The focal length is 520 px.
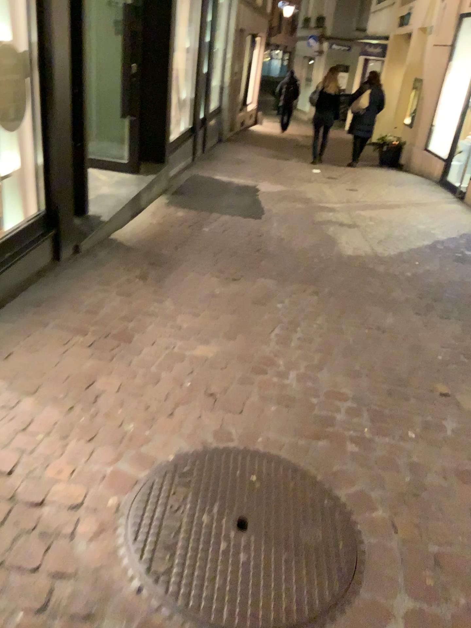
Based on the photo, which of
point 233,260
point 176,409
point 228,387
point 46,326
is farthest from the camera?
point 233,260

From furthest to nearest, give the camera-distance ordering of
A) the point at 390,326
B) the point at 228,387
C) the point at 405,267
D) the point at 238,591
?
the point at 405,267 → the point at 390,326 → the point at 228,387 → the point at 238,591

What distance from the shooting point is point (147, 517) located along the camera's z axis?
5.12 ft

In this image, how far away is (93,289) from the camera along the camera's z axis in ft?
10.1

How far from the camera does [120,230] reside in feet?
13.8

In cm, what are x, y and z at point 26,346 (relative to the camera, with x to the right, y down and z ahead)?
(-95, 18, 238)

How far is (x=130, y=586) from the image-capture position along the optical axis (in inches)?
52.9

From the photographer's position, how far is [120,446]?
1.84m

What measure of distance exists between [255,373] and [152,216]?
107 inches

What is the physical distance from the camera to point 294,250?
4.47 metres

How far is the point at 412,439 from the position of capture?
6.98 feet

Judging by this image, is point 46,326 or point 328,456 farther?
point 46,326

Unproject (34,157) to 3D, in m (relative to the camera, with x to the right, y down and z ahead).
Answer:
(-1.13, -0.85, 2.96)

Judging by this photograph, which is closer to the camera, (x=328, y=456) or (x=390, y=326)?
(x=328, y=456)

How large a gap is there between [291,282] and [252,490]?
2172mm

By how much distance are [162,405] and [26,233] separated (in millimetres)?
1437

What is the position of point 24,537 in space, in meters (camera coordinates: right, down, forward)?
(-0.58, 0.63, 1.44)

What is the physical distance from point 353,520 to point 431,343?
166 cm

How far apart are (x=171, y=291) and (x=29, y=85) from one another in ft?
4.50

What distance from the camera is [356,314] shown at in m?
3.34

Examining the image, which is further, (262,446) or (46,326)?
(46,326)

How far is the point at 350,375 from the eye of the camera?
257cm

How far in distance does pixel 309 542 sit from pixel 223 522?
26 centimetres
